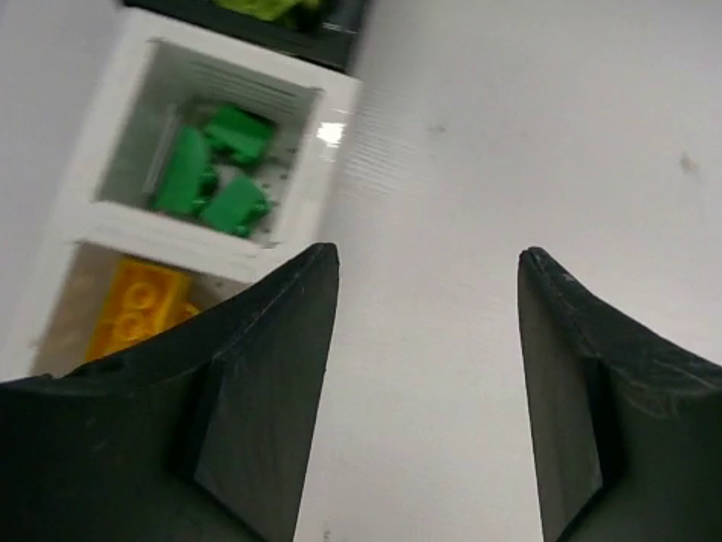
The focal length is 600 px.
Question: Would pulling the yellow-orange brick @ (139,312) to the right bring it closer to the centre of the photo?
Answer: Yes.

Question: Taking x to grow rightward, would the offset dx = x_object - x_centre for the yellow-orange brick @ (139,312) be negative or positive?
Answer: Negative.

